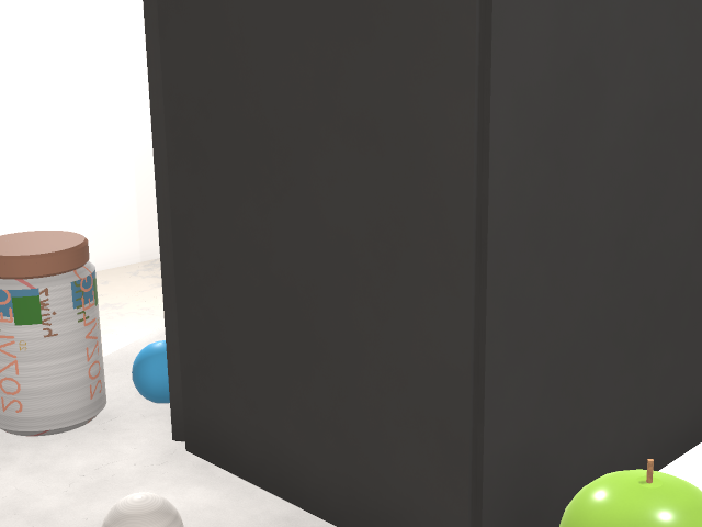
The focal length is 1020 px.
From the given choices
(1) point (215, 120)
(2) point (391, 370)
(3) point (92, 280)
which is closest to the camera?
(2) point (391, 370)

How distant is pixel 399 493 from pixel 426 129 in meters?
0.179

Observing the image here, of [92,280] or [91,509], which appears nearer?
[91,509]

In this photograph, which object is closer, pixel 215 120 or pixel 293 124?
pixel 293 124

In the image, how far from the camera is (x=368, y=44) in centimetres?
45.1

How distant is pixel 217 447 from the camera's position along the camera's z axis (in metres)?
0.600

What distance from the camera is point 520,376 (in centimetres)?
46.9

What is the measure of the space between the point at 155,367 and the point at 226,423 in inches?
4.18

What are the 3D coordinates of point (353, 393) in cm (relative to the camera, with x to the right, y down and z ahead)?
(0.1, 6.4, 50.4)

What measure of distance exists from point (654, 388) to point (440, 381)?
168 mm

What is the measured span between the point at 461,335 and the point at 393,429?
0.071 meters

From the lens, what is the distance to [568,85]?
1.493ft

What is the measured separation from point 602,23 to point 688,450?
28.1 cm

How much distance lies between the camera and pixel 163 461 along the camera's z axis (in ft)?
2.006

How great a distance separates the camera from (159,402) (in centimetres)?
68.6

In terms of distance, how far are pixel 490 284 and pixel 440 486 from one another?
10.2 cm

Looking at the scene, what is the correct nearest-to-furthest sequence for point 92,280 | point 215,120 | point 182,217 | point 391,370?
point 391,370, point 215,120, point 182,217, point 92,280

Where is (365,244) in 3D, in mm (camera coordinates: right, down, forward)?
(7, -9, 477)

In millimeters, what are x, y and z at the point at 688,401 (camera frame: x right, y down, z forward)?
(199, 81, 601)

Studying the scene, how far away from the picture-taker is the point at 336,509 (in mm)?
532

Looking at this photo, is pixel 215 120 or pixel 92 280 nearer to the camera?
pixel 215 120

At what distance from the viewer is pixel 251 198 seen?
531 mm

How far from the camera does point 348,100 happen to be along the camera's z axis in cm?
46.7
